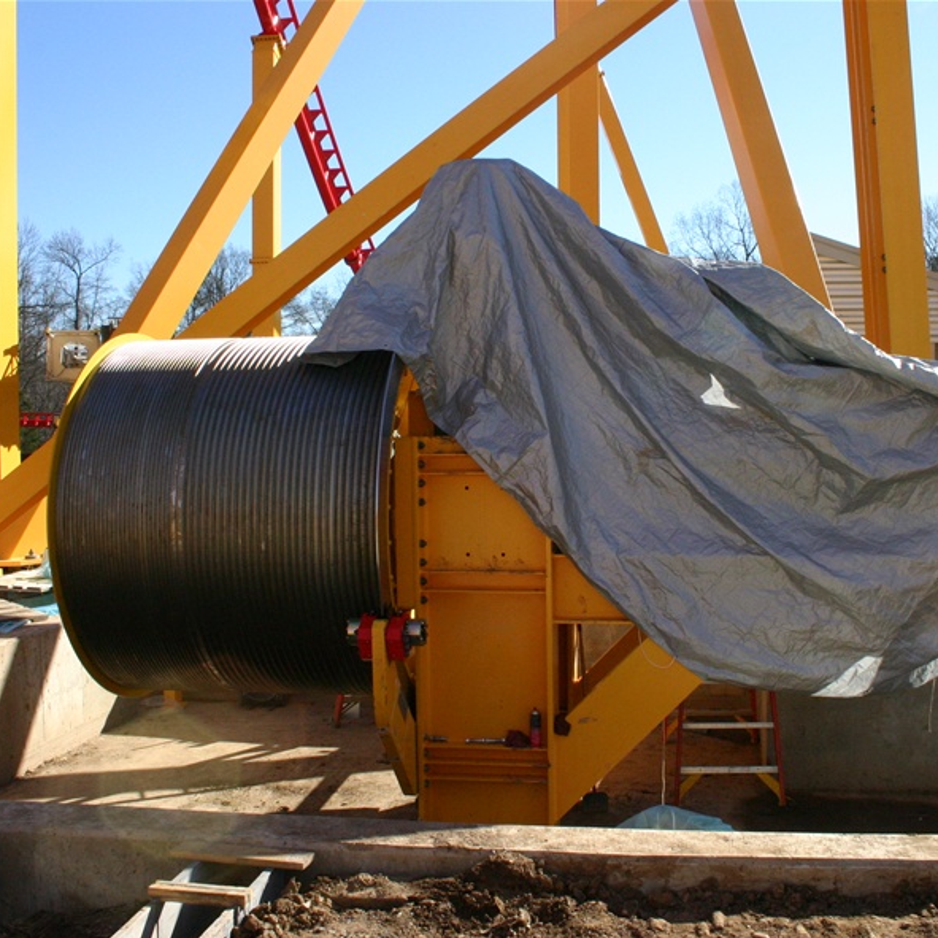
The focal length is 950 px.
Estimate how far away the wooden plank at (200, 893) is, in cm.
344.1
